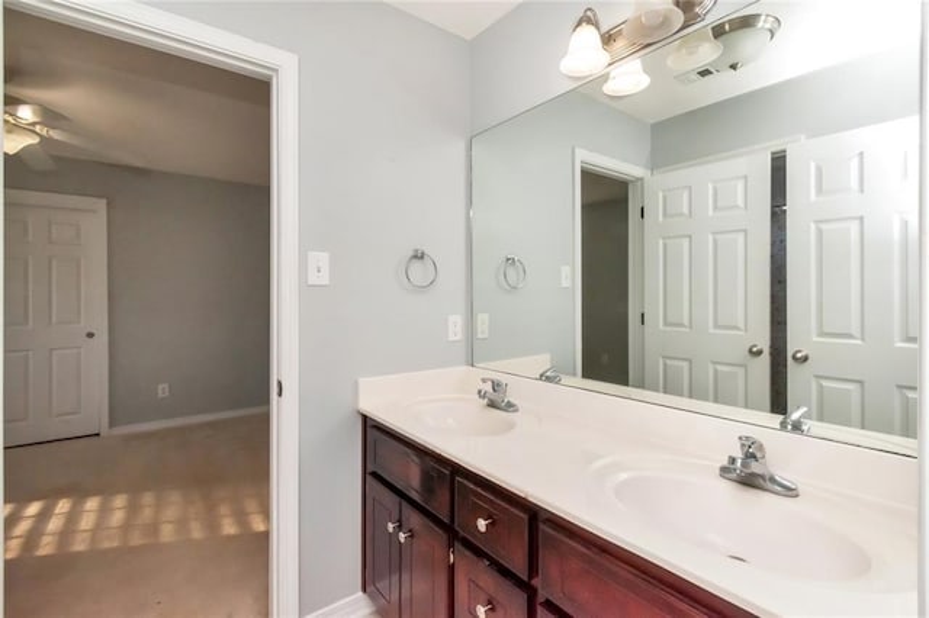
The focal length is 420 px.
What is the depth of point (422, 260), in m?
1.79
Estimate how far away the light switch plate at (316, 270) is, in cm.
152.1
